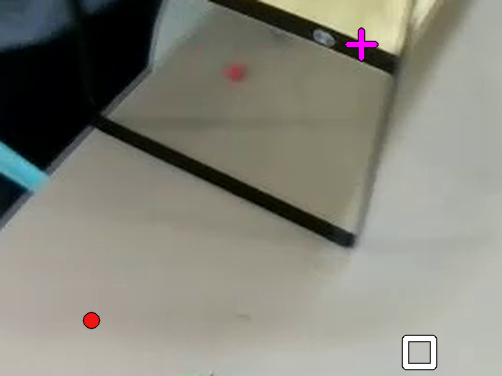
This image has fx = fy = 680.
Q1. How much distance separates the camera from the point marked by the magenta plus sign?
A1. The camera is 0.312 m from the point marked by the magenta plus sign.

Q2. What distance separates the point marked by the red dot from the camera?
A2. Its depth is about 0.396 m.

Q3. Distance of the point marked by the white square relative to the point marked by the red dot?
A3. The distance is about 0.194 m.

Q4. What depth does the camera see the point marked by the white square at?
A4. I'd estimate 0.386 m.

